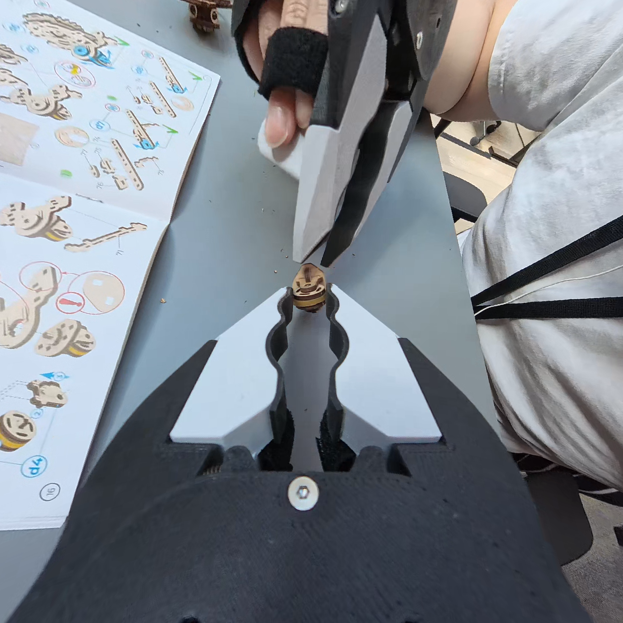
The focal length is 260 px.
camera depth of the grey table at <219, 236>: 174 millimetres.
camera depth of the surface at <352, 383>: 78 millimetres.
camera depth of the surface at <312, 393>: 165 millimetres.
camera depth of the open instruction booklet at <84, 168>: 149 millimetres.
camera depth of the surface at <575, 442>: 230 millimetres.
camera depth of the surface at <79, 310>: 124 millimetres.
